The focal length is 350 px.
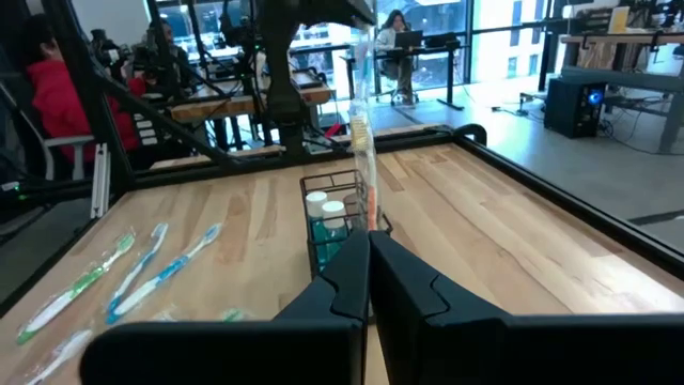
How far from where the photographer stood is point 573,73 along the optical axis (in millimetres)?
3065

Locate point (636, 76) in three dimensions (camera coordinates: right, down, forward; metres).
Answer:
(2.280, -0.864, 2.653)

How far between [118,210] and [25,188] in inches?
10.53

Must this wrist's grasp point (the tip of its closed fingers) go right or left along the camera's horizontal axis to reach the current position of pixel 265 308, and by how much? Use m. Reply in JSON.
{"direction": "left", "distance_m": 0.090}

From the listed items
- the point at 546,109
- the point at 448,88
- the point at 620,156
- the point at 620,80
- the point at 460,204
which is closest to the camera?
the point at 460,204

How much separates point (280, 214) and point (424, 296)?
0.513 meters

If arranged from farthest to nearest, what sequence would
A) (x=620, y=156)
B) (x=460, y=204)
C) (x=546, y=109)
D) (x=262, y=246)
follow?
(x=546, y=109), (x=620, y=156), (x=460, y=204), (x=262, y=246)

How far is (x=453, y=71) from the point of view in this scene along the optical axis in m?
4.226

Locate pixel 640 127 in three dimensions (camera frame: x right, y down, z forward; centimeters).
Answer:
(241.5, -49.1, 277.0)

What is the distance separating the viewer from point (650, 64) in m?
2.779

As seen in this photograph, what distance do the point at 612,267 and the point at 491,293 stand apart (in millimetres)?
140

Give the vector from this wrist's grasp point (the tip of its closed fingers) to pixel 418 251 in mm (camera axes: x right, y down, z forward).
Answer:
(88, 60, 330)

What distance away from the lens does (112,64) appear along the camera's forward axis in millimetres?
1668

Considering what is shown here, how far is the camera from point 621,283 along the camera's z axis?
1.145 ft

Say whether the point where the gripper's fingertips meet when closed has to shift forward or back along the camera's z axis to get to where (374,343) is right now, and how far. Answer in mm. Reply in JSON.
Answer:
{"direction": "forward", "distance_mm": 207}

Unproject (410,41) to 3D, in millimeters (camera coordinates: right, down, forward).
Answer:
(770, -1603, 3774)

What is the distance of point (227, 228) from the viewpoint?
21.32 inches

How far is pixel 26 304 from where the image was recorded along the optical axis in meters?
0.414

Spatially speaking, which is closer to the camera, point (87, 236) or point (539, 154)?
point (87, 236)

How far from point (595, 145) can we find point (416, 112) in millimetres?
1798

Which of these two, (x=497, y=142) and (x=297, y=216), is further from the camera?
(x=497, y=142)

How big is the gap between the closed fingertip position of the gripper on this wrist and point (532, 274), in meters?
0.342

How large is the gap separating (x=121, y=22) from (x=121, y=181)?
10.676 feet

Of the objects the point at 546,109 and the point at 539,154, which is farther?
the point at 546,109

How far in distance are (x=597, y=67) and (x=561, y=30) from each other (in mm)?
645

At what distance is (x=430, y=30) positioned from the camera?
4.416m

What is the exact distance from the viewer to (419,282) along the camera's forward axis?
0.235ft
